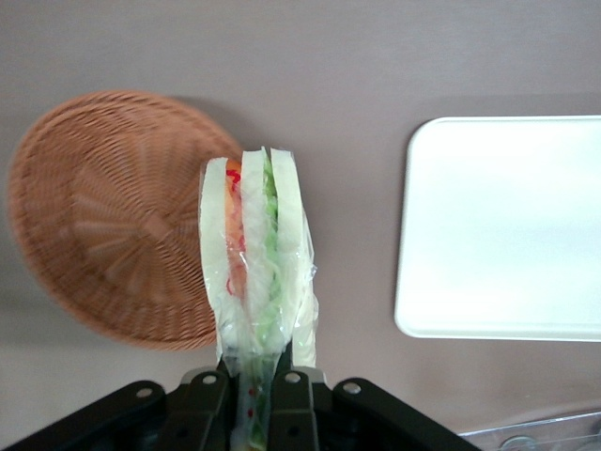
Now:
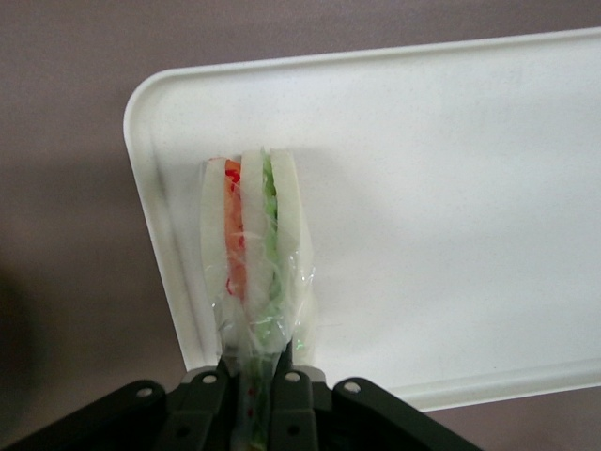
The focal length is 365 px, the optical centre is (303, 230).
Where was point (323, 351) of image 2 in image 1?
[483, 289]
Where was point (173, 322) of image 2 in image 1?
[396, 257]
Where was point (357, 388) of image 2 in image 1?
on the gripper
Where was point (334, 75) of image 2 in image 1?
[534, 125]
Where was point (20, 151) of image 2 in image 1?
[348, 148]
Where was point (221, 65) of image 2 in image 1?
[473, 114]
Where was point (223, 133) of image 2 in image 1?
[463, 151]
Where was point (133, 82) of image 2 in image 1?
[421, 118]
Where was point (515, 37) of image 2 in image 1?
out of view
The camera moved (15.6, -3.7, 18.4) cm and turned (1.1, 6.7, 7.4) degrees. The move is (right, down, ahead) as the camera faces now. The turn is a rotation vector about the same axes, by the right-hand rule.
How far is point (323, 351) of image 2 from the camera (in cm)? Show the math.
In image 1: (483, 289)
Lens distortion: small
With the camera's turn undone = (483, 289) rotated by (-1.1, -6.7, -7.4) degrees = (439, 273)
Disparity in x = 439 − 323 = 116 px
Pixels from centre = 439 − 303 = 136 px
Depth = (focal length × move right − pixels from centre × move ahead) ÷ disparity = (365 × 15.6 − 136 × 18.4) ÷ 116 = (5694 − 2502.4) ÷ 116 = 3191.6 ÷ 116 = 27.5 cm
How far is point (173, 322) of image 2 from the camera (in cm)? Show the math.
In image 1: (396, 257)
Lens distortion: small
With the camera's turn undone = (396, 257) rotated by (-1.1, -6.7, -7.4) degrees = (355, 254)
Disparity in x = 355 − 173 = 182 px
Pixels from centre = 355 − 303 = 52 px
Depth = (focal length × move right − pixels from centre × move ahead) ÷ disparity = (365 × 15.6 − 52 × 18.4) ÷ 182 = (5694 − 956.8) ÷ 182 = 4737.2 ÷ 182 = 26.0 cm
